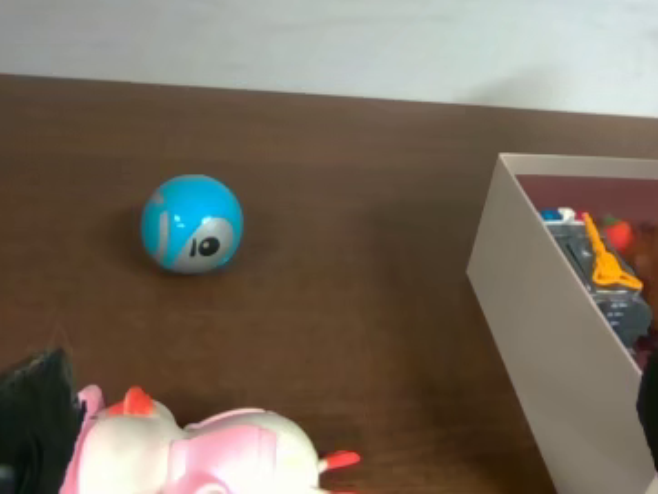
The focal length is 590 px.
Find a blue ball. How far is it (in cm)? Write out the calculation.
Location: (191, 215)
Endpoints: (142, 224), (242, 224)
Size in the image = 242 − 142 = 100 px
Physical size ≈ 5.6 cm
Distance = focal length × physical size / size in the image = 590 × 5.6 / 100 = 33.0 cm
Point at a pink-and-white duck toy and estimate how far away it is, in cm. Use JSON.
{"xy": [240, 454], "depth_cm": 21.0}
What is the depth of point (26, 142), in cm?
46.8
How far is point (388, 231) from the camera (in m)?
0.43
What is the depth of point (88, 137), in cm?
48.9
